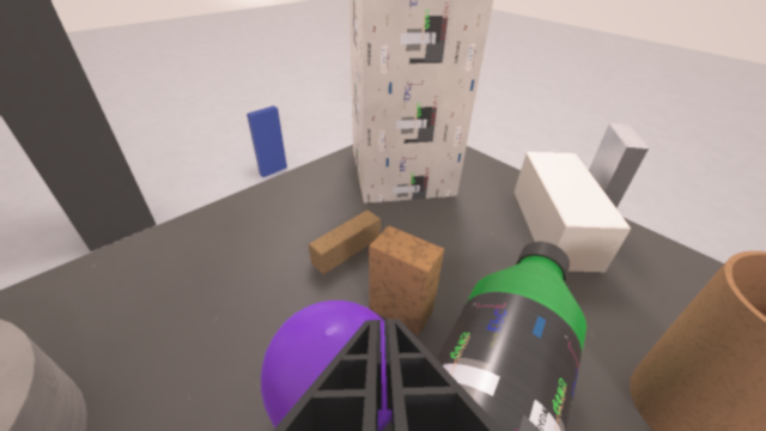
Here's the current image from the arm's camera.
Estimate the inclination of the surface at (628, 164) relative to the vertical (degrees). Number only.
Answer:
0
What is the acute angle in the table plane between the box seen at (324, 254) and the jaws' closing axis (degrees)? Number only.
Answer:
43
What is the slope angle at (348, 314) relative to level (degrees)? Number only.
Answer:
25
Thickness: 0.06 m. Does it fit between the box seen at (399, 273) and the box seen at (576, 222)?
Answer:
yes
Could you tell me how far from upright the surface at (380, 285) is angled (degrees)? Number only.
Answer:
0
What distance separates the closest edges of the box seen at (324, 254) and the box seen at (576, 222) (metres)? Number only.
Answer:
0.12
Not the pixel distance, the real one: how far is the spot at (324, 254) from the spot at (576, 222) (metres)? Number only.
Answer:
0.17
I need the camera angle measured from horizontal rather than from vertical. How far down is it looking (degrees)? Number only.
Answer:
39
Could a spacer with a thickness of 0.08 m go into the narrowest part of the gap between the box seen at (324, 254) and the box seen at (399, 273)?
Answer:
no
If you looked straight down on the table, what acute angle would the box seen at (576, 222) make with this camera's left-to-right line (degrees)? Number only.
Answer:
89
